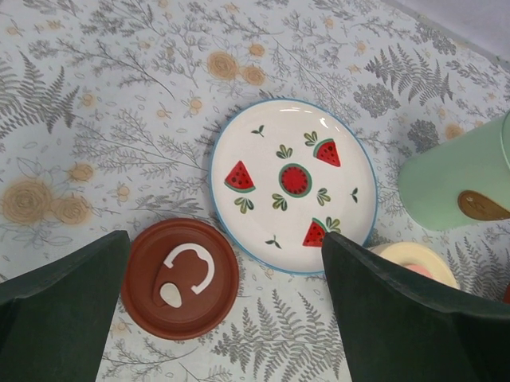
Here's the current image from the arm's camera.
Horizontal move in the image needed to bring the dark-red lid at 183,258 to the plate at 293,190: right.
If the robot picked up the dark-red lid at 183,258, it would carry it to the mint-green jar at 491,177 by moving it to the right in the frame.
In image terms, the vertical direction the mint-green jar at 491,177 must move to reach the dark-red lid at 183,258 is down.
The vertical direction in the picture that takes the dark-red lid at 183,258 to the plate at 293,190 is up.
